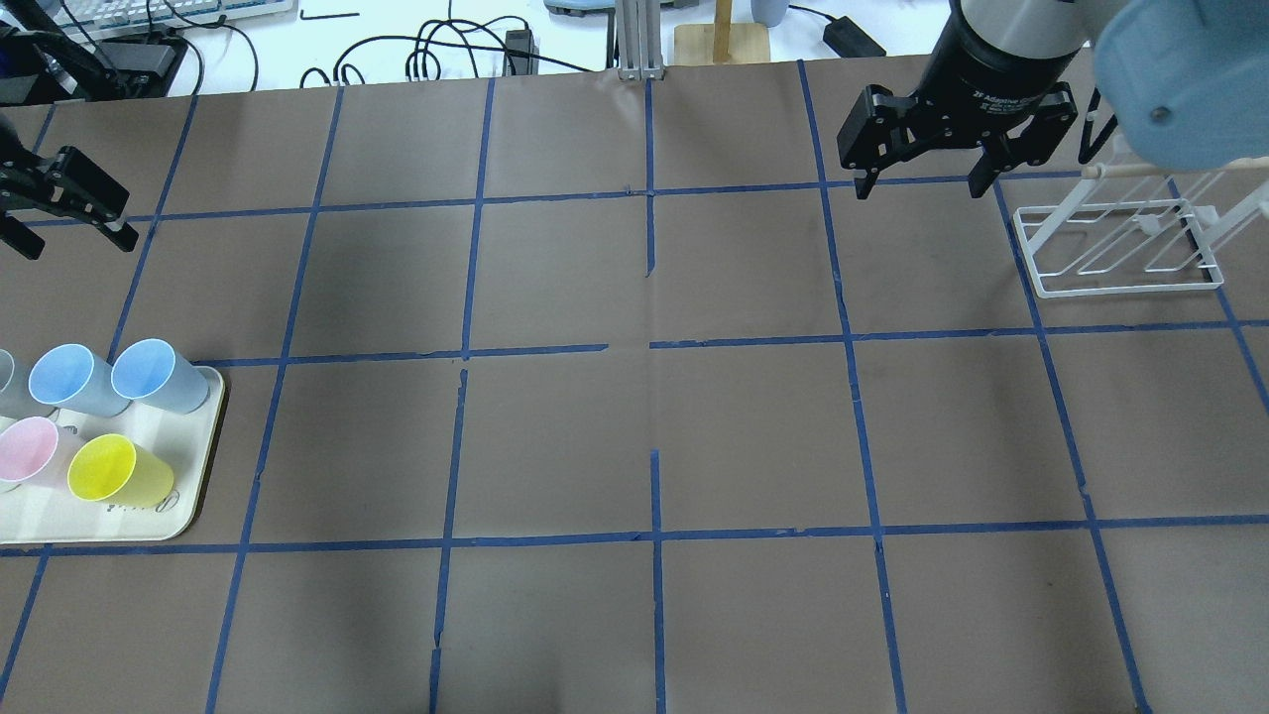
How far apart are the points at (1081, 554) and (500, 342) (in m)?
0.716
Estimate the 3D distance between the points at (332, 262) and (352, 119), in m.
0.263
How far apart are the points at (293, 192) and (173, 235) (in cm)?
17.6
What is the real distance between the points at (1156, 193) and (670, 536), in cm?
77.2
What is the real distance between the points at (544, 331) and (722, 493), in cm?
30.7
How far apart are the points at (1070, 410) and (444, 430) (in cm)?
75.3
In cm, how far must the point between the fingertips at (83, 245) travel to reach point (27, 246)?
4.4
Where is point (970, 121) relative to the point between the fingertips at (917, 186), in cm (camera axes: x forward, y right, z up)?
-12.5, -1.7, 1.1
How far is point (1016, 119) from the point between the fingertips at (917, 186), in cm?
12.9
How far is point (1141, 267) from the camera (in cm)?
89.1
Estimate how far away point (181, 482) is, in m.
0.837
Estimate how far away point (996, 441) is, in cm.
80.9
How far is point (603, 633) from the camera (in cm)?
74.4
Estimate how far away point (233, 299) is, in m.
0.948
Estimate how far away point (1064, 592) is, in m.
0.739
